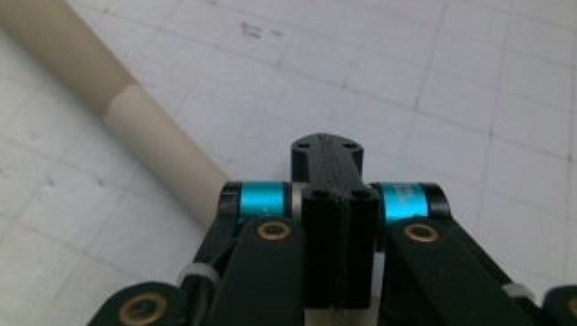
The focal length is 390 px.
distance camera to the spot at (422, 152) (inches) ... 5
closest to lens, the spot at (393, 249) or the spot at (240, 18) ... spot at (393, 249)
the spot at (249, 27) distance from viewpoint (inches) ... 6
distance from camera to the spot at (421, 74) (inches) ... 5
